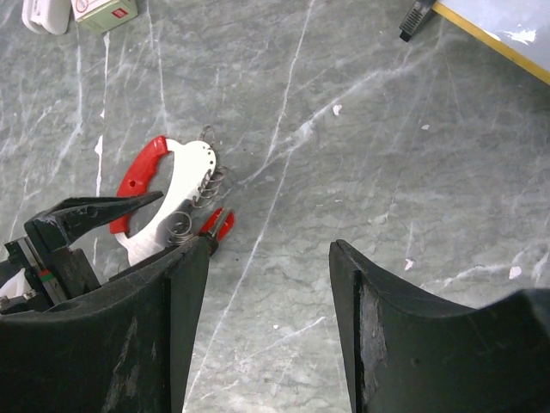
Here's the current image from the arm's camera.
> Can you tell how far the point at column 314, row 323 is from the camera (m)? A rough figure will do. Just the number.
0.30
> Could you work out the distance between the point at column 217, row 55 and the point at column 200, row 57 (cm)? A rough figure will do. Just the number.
2
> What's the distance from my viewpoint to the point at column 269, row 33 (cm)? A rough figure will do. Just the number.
32
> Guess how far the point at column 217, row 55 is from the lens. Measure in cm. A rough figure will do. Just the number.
34
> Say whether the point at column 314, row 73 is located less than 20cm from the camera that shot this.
No
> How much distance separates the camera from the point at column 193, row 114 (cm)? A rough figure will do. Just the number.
34
